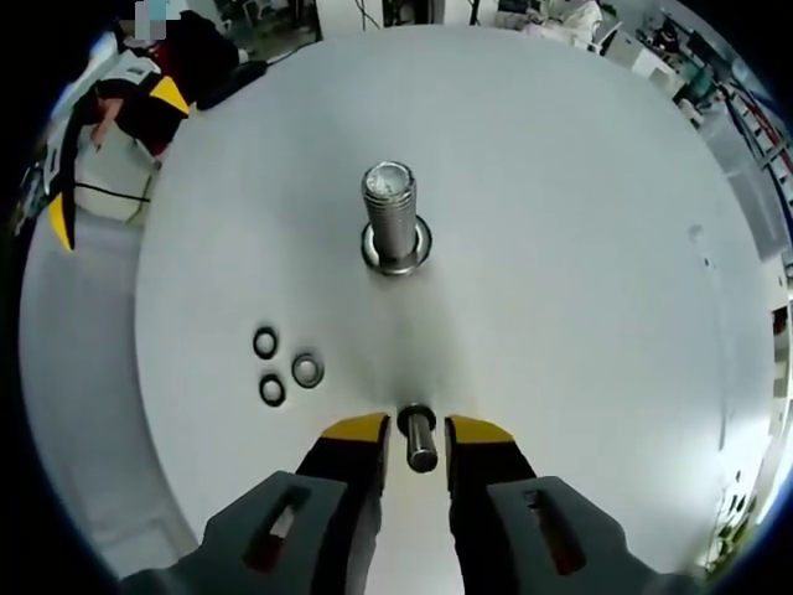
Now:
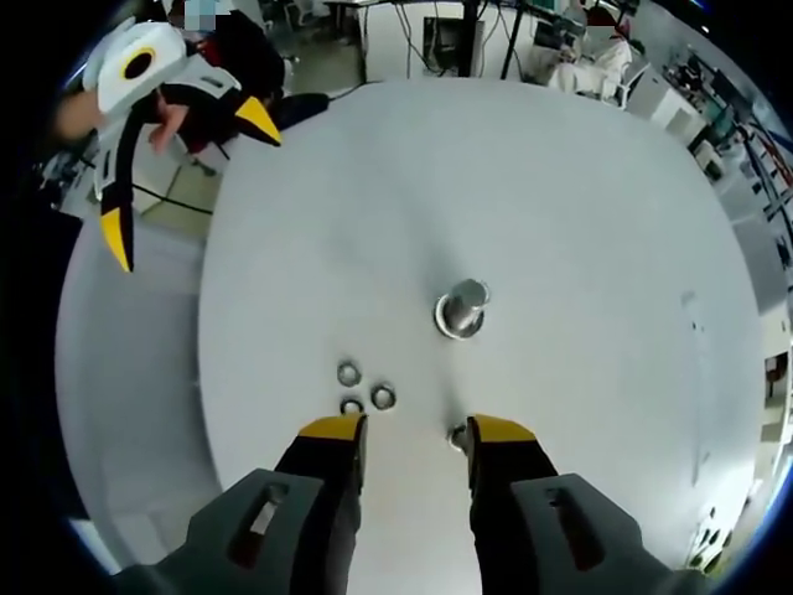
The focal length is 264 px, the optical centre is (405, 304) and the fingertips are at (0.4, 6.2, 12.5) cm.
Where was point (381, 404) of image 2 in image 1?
[304, 380]
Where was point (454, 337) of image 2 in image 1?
[394, 273]
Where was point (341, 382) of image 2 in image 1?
[258, 354]
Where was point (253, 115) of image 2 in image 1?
[166, 93]
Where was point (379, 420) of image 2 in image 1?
[307, 401]
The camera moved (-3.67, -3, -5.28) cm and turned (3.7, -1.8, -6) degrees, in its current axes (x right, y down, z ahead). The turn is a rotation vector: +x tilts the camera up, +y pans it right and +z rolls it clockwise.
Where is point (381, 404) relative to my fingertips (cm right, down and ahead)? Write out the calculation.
In image 1: (304, 380)
Lens distortion: small
Without the rotation = (304, 380) rotated by (-3.7, 1.8, 6) degrees = (303, 387)
Shift in x = 303 - 381 = -78 px
Pixels from centre = 303 - 405 = -102 px
Depth = (focal length * move right - pixels from centre * move ahead) / shift = (264 * (-3.67) - (-102) * (-5.28)) / (-78) = (-968.88 - 538.56) / (-78) = -1507.44 / (-78) = 19.3 cm
Right of the camera ≈ -1.9 cm
Down from the camera ≈ 7.8 cm
Offset = (right, down, depth) - fingertips = (-1.9, 7.8, 19.3) - (0.4, 6.2, 12.5) = (-2.3, 1.6, 6.8) cm
Between the fingers? no
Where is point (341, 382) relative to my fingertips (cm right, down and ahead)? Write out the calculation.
In image 1: (258, 354)
Lens distortion: too large to triangulate
Depth by eye ≈ 19.2 cm
Right of the camera ≈ -4.9 cm
Down from the camera ≈ 6.0 cm
Offset = (right, down, depth) - fingertips = (-4.9, 6.0, 19.2) - (0.4, 6.2, 12.5) = (-5.3, -0.2, 6.7) cm
Between the fingers? no
